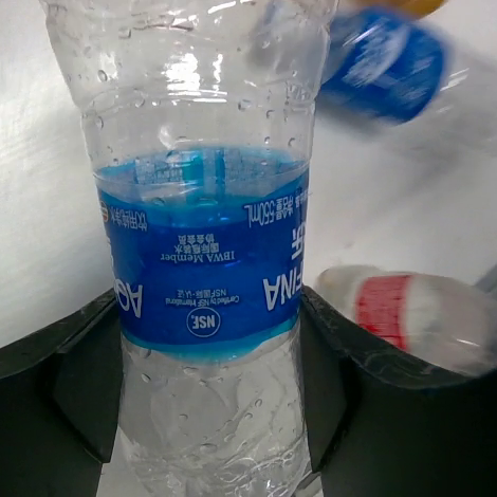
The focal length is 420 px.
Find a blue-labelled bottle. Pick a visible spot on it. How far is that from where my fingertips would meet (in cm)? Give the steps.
Where the fingertips would meet: at (213, 294), depth ≈ 14.9 cm
Blue-labelled bottle: at (396, 71), depth ≈ 25.0 cm
Ahead = object depth - fingertip depth = 25.0 - 14.9 = 10.1 cm
Right of the fingertips ≈ 10.7 cm
Down from the fingertips ≈ -12.4 cm
Distance = sqrt(ahead^2 + right^2 + down^2) = sqrt(10.1^2 + 10.7^2 + (-12.4)^2) = 19.2 cm
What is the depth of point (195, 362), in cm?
10.9
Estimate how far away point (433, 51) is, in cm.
25.8
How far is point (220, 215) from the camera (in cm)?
9.5
